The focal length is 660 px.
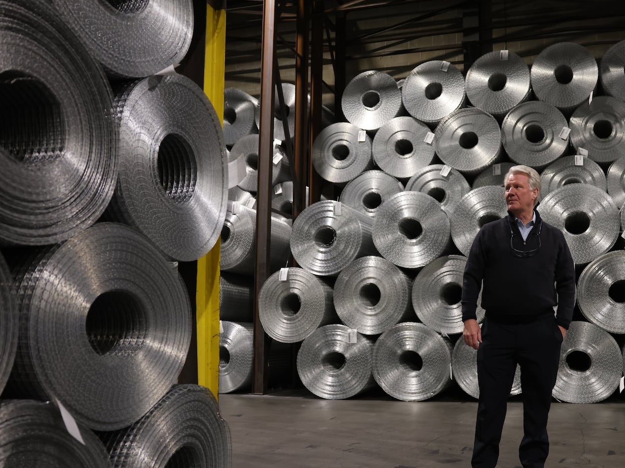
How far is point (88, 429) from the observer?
5.60ft

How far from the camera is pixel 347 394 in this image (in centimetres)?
613

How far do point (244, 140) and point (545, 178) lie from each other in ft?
12.0

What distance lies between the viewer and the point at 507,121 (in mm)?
6946

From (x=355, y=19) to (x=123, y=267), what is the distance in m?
8.98

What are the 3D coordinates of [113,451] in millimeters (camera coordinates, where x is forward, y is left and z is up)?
(1854, 552, -606)

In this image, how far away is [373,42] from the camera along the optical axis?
32.7 feet

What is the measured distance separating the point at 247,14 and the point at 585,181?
6240mm

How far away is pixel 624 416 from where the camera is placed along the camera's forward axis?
192 inches

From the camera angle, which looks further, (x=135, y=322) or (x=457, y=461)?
(x=457, y=461)

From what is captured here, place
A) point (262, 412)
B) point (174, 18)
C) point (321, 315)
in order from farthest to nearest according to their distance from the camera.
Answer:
point (321, 315), point (262, 412), point (174, 18)

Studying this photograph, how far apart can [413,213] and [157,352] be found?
452cm

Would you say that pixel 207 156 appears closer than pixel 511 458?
Yes

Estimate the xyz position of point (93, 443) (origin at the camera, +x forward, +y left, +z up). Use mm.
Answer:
(1705, 559, -536)

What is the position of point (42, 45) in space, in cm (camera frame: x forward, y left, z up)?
(160, 65, 45)

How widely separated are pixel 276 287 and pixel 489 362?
3.58 meters

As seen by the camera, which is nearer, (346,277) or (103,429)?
(103,429)

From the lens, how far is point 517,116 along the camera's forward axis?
22.6 feet

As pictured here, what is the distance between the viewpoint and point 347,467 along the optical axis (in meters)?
3.27

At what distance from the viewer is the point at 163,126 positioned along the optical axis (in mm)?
2124

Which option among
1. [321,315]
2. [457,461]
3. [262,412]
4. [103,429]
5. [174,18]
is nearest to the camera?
[103,429]

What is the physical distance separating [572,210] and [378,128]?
2764 millimetres

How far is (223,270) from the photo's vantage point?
714 centimetres
